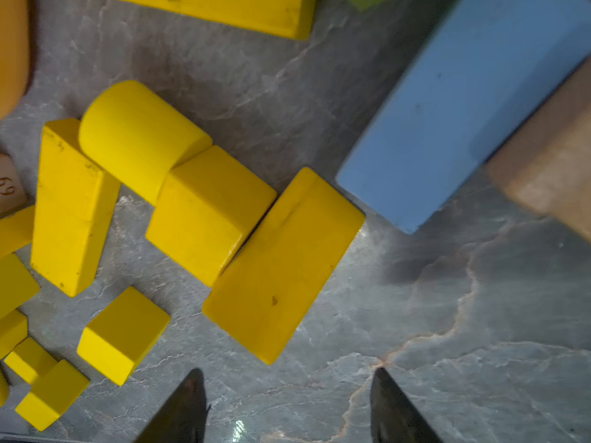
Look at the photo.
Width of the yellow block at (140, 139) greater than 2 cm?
yes
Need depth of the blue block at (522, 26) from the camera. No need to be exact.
6 cm
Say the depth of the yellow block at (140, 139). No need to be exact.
9 cm
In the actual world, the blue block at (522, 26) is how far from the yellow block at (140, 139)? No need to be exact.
10 cm
